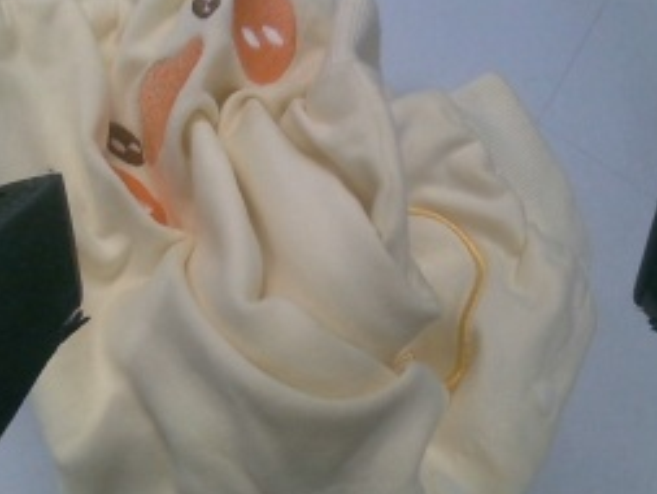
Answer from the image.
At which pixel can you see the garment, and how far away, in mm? (292, 271), 130 mm
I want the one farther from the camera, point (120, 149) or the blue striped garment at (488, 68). blue striped garment not found
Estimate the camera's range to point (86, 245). 153 mm
